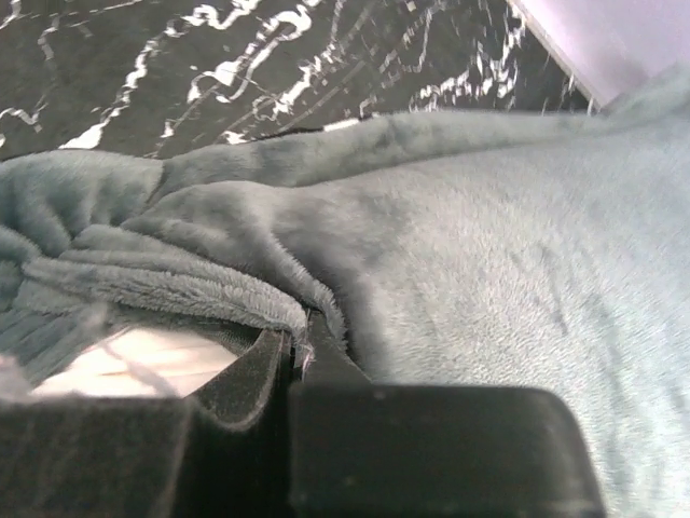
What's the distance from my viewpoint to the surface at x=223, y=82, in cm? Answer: It's 33.7 cm away.
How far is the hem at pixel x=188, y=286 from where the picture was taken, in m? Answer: 0.154 m.
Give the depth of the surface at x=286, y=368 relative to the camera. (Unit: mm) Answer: I'd estimate 94 mm.
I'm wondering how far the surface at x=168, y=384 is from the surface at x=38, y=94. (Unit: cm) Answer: 24.7 cm or so.
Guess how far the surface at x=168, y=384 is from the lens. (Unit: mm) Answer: 145 mm from the camera.
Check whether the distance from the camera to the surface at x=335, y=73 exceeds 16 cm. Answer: yep
